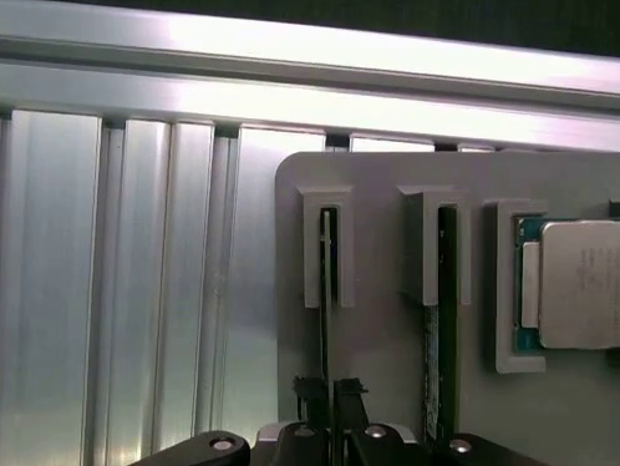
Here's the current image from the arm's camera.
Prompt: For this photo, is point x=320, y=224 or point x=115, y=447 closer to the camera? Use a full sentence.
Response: Of point x=320, y=224 and point x=115, y=447, the one in front from the camera's view is point x=320, y=224.

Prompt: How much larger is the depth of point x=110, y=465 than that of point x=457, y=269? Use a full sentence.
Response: Along the optical axis, point x=110, y=465 is offset behind point x=457, y=269 by 3.0 centimeters.

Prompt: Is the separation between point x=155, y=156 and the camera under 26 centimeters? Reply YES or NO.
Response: YES

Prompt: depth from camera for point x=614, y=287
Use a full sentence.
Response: By my estimate, point x=614, y=287 is 16.0 centimeters from the camera.

